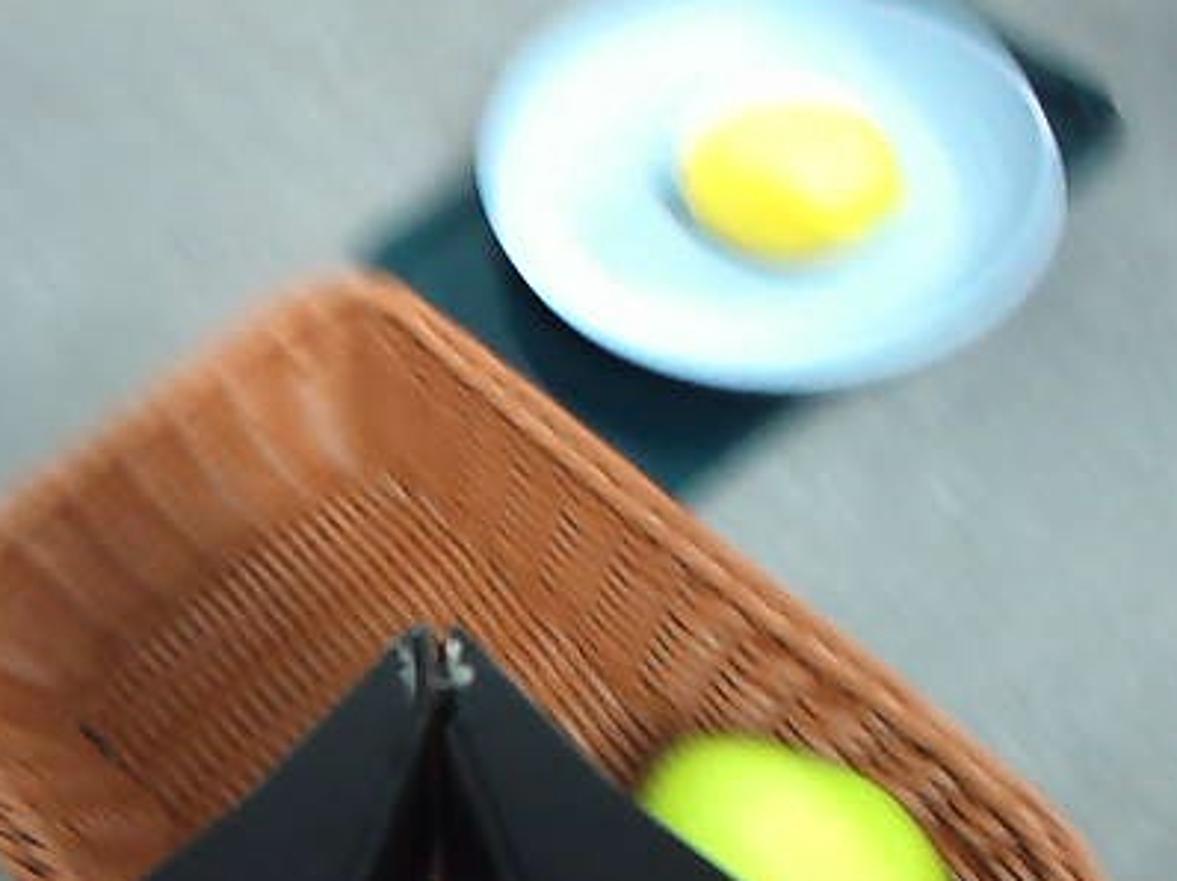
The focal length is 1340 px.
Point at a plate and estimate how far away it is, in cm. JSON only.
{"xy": [944, 258], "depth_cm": 48.2}
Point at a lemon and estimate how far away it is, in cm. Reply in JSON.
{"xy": [794, 181], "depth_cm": 46.0}
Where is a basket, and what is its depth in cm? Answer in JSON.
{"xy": [356, 495], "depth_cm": 45.9}
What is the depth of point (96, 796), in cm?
38.5
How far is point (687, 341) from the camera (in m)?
0.475
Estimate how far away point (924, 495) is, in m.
0.439
